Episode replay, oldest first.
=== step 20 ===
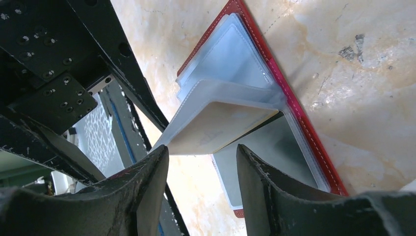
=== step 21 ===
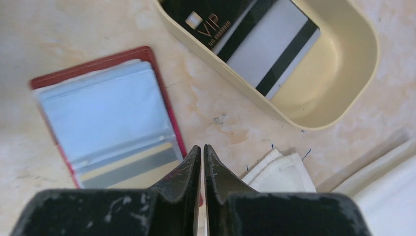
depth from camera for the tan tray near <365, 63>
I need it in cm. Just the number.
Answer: 18.1
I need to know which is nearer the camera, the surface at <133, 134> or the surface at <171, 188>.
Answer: surface at <171, 188>
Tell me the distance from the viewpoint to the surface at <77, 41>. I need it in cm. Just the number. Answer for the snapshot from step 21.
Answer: 17.6
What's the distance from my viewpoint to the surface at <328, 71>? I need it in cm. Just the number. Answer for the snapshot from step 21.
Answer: 21.1
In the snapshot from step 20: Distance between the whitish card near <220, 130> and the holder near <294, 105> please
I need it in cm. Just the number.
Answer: 5.1
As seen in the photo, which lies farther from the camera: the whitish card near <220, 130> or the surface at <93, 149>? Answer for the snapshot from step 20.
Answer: surface at <93, 149>
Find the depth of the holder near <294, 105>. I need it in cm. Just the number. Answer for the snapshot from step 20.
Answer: 13.7
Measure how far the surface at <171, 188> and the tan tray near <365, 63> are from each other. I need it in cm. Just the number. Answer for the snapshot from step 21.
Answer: 19.6
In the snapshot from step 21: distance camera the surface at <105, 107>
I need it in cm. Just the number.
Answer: 17.9
